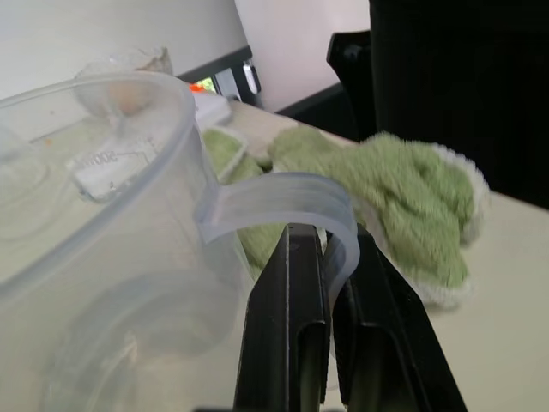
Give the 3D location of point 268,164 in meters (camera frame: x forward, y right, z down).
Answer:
(0.270, -0.003, -0.033)

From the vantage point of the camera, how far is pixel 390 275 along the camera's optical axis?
0.07 m

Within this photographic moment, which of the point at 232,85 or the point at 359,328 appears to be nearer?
the point at 359,328

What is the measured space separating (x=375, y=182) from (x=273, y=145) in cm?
10.1

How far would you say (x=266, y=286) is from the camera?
0.07m

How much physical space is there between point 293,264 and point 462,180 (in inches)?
5.62

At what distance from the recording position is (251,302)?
2.56 inches

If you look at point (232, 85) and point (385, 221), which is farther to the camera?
point (232, 85)

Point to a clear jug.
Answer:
[104, 214]

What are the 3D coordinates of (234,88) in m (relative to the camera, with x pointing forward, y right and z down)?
(0.863, -0.094, -0.298)

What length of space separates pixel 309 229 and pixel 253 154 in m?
0.25

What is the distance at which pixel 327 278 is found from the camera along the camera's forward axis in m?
0.07

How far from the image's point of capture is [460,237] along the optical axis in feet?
0.60

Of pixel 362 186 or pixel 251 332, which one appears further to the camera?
pixel 362 186

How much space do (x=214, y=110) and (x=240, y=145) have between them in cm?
13.4

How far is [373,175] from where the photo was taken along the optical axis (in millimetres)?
180

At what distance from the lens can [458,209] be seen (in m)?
0.17

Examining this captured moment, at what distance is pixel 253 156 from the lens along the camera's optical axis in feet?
0.96
